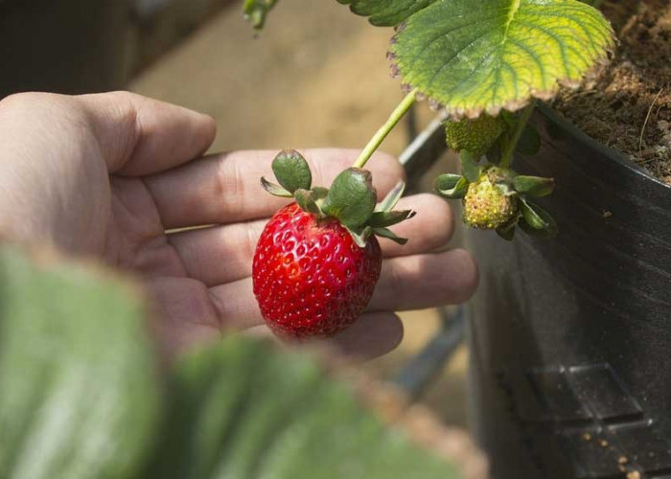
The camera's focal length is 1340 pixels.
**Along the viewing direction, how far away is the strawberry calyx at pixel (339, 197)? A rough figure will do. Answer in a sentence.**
From the lens, the strawberry calyx at pixel (339, 197) is about 15 inches away.

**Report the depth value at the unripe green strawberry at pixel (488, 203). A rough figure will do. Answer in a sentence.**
The z-distance from the camera to the unripe green strawberry at pixel (488, 203) is 14 inches.

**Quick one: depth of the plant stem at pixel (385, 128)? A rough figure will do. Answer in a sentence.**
The camera sees the plant stem at pixel (385, 128) at a depth of 15 inches.

